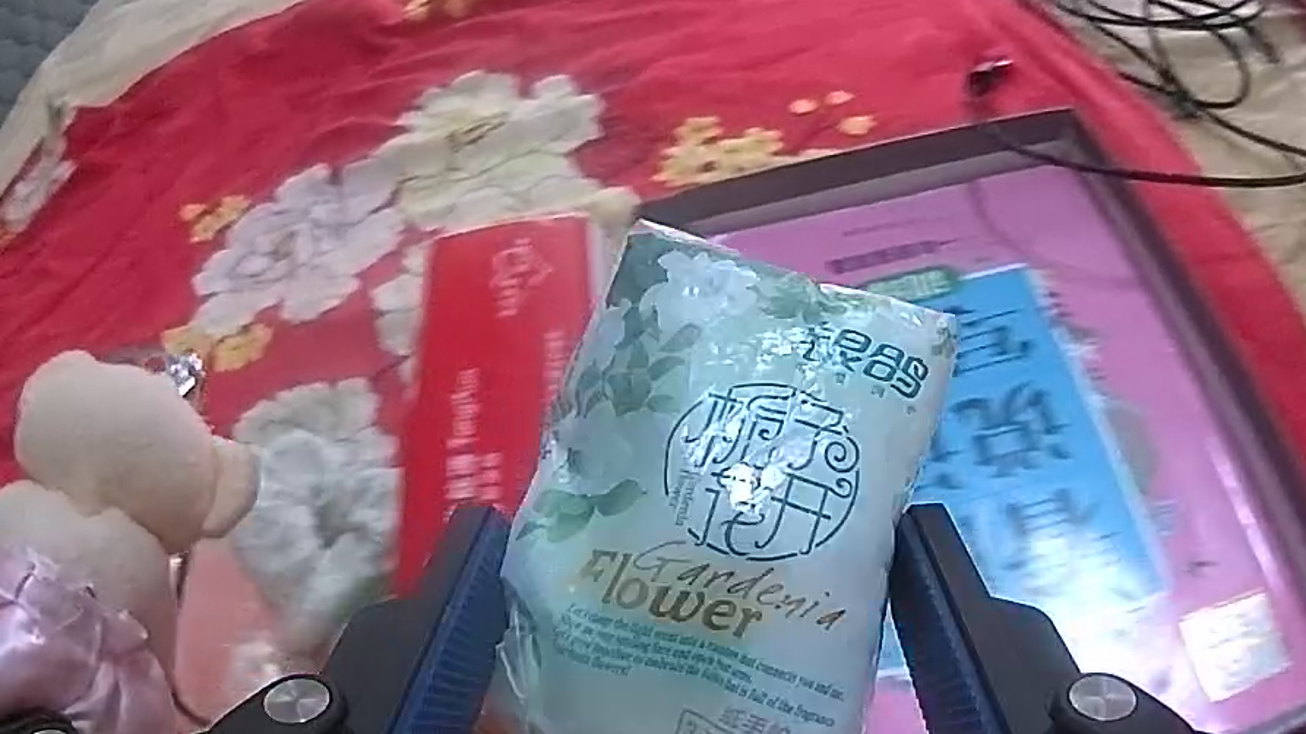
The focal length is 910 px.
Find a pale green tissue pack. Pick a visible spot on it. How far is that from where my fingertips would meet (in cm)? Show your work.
Where the fingertips would meet: pixel (716, 539), depth: about 12.9 cm
Pale green tissue pack: pixel (739, 434), depth: about 11.3 cm
Ahead = object depth - fingertip depth = 11.3 - 12.9 = -1.6 cm
Right of the fingertips: about 0.3 cm
Down from the fingertips: about -1.8 cm
Distance = sqrt(ahead^2 + right^2 + down^2) = sqrt((-1.6)^2 + 0.3^2 + (-1.8)^2) = 2.4 cm
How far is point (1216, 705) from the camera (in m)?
0.242
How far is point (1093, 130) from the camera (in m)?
0.399
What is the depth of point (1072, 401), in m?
0.339
